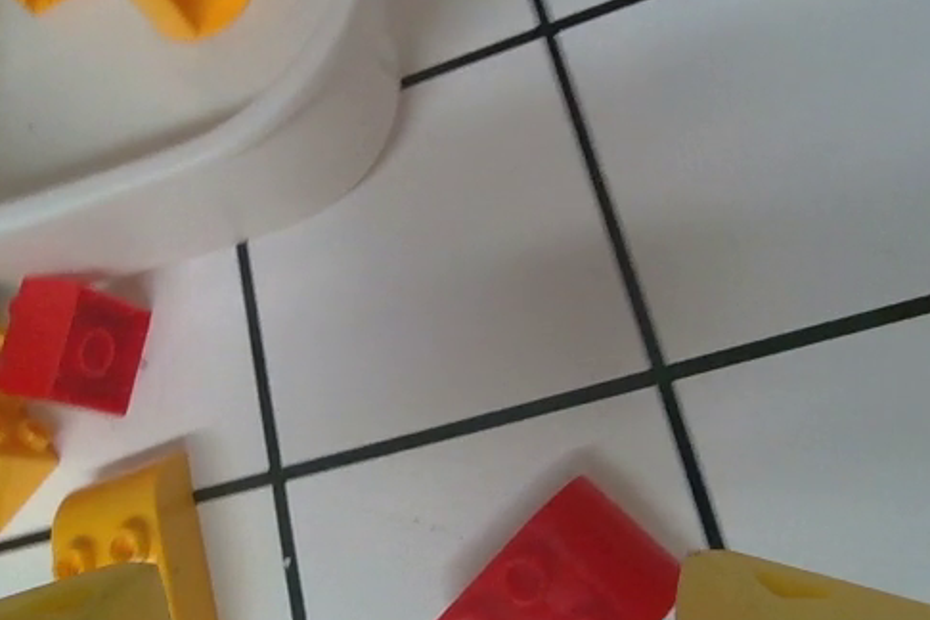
Sliding the yellow-orange brick seen at column 140, row 513 straight sideways in the image until it meets the red lego seen at column 575, row 594, which direction would it travel: right or left?
right
When pixel columns are numbered from the left, which object has the smaller column index, the yellow-orange brick seen at column 140, row 513 or the red lego seen at column 575, row 594?
the yellow-orange brick
